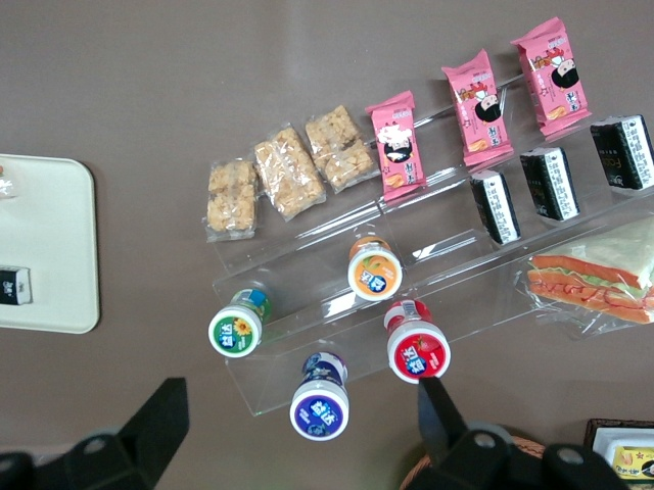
What's the length of the vector from the surface at column 513, row 272 to the surface at column 456, row 376?
~18.1 centimetres.

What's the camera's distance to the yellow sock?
This image doesn't seem to have a yellow sock in it.

Guess how far the green gum is from the lens.
~42.0 centimetres.

